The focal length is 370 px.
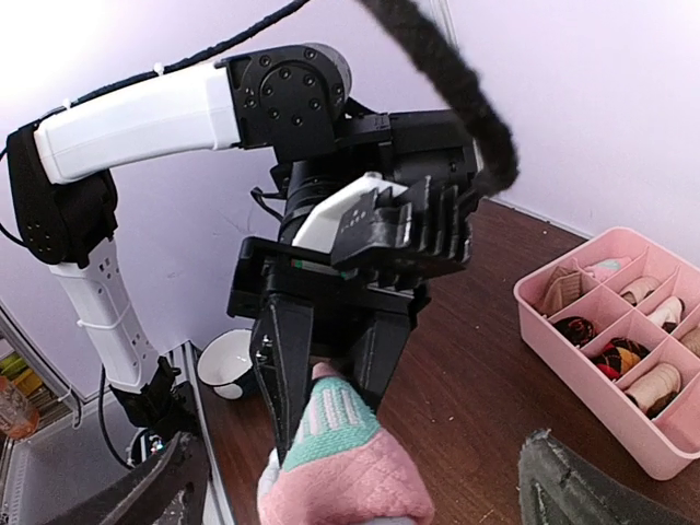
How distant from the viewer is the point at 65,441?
0.50 meters

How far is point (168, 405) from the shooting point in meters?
0.44

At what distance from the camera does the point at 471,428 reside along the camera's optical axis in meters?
0.39

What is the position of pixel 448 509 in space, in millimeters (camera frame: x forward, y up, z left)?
(314, -256, -96)

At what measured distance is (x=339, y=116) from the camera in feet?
0.64

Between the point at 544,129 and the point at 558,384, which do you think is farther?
the point at 544,129

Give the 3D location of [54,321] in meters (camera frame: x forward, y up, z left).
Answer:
(0.519, -0.112, 0.553)

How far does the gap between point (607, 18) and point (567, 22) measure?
0.248 ft

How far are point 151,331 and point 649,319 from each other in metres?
0.80

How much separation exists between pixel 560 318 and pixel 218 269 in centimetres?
56.8

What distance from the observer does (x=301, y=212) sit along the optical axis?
0.21 meters

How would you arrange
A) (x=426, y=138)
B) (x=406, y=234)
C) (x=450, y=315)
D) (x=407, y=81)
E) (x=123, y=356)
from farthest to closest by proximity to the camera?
(x=407, y=81) > (x=450, y=315) > (x=123, y=356) > (x=426, y=138) > (x=406, y=234)

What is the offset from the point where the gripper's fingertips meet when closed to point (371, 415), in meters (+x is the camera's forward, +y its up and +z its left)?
(0.047, -0.007, -0.005)

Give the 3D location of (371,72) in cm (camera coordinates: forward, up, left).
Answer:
(64.6, 35.6, -3.0)

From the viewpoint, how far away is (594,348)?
13.80 inches

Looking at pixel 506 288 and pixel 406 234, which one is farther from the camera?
pixel 506 288

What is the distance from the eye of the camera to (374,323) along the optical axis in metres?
0.17

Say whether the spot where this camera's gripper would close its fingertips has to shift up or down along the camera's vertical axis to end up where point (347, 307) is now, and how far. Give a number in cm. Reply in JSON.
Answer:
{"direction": "up", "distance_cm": 3.2}

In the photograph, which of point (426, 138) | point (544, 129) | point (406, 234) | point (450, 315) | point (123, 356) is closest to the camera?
point (406, 234)

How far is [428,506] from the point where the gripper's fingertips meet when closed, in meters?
0.03

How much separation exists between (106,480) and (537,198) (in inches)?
37.17

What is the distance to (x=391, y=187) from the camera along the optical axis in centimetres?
11.3

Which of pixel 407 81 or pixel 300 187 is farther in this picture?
pixel 407 81

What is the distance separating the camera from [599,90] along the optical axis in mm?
452

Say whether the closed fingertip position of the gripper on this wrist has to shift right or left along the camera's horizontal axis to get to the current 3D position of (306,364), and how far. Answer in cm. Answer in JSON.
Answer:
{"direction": "left", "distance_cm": 2.2}

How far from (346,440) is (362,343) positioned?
0.06 m

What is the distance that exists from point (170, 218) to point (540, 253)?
2.118ft
